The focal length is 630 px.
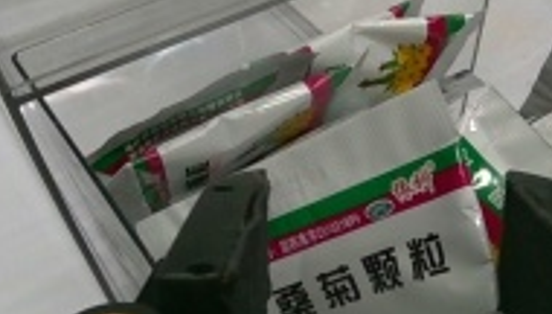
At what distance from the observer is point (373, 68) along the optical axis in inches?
8.21

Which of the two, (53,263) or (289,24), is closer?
(289,24)

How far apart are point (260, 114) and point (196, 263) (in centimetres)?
9.9

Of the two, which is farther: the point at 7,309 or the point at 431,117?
the point at 7,309

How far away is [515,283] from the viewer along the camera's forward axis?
83 millimetres

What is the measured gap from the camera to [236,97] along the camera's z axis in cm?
17.5

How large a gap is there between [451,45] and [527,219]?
0.461 ft

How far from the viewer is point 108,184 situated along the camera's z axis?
166mm

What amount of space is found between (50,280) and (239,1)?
0.451 ft

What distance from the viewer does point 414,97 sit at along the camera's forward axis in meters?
0.090

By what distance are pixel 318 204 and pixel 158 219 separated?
0.099 feet

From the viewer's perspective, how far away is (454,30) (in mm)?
210

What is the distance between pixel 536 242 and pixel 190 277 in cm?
4.3

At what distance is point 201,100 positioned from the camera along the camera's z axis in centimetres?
17.0

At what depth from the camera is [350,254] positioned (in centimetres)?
10.8

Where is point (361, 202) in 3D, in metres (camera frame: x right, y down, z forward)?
(0.015, 0.008, 0.106)

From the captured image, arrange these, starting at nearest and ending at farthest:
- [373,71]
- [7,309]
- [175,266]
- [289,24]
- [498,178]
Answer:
1. [175,266]
2. [498,178]
3. [289,24]
4. [373,71]
5. [7,309]

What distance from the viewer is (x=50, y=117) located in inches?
5.61

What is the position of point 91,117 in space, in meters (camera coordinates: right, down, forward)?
(-0.044, -0.009, 0.156)

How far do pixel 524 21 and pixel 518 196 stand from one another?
13.3 cm

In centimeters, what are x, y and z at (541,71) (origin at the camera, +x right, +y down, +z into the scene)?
(8.1, -2.6, 18.7)

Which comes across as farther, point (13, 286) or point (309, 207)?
point (13, 286)

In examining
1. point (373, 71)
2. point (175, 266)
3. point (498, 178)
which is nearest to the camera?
point (175, 266)
